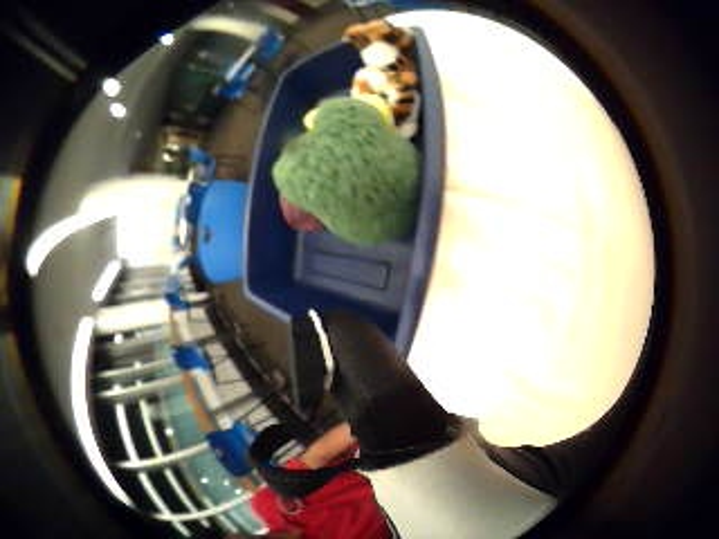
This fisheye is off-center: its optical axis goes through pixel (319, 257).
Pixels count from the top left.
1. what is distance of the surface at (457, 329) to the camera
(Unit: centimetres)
Approximately 16 cm.
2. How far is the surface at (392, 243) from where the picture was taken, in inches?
Approximately 8 in.
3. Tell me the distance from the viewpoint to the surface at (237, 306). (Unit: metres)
Approximately 2.22 m.
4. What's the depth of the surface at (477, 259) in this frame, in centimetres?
Approximately 15 cm.
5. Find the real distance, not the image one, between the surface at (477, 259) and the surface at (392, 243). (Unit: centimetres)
Approximately 10 cm.
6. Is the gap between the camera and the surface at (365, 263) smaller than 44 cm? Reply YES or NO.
YES.
